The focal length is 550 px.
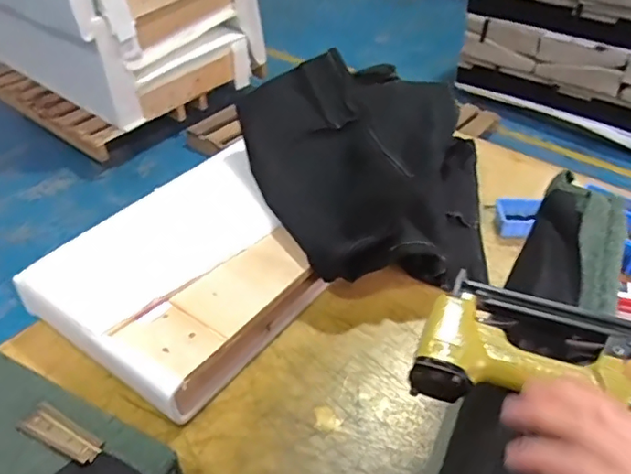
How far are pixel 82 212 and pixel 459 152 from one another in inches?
64.54

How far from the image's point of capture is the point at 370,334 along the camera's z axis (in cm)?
106.2

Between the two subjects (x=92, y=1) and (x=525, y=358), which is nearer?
(x=525, y=358)

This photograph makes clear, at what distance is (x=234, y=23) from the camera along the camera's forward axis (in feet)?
9.058

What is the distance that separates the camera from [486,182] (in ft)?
5.184

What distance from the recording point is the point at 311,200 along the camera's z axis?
108.2cm

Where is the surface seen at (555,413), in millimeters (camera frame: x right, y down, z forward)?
(166, 122, 381)

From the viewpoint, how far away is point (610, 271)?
613 millimetres

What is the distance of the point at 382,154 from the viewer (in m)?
1.064

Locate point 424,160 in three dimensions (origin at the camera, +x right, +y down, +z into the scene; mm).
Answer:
(238, -166, 1198)

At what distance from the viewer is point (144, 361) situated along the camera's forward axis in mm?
910

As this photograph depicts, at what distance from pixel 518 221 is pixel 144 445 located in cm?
92.5

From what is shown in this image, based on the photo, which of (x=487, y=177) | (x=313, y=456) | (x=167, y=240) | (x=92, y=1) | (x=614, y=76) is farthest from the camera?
(x=614, y=76)

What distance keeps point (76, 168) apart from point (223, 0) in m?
1.069

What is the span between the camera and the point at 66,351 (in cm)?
104.3

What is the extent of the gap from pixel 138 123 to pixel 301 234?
6.012 ft

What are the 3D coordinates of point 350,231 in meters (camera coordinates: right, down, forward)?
(0.069, -0.012, 1.077)

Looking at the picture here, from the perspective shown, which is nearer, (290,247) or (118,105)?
(290,247)

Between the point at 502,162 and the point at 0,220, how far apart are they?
76.67 inches

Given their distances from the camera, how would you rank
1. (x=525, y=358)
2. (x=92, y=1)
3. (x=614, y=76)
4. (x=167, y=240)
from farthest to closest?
(x=614, y=76) > (x=92, y=1) > (x=167, y=240) > (x=525, y=358)

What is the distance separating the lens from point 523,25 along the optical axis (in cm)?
260.3

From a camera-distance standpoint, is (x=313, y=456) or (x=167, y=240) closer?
(x=313, y=456)

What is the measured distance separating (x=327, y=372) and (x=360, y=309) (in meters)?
0.167
